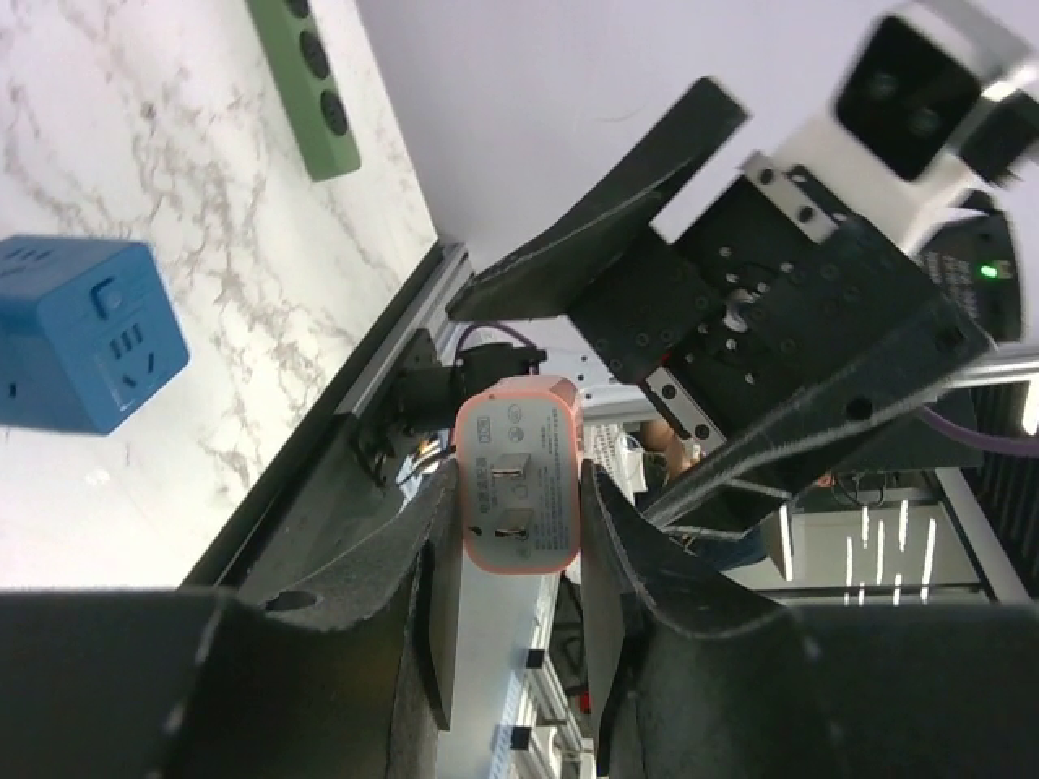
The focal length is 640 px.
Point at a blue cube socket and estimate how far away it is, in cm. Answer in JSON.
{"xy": [91, 341], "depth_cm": 23.1}
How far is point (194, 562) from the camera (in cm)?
37.4
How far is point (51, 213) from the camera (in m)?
0.315
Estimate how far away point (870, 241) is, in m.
0.203
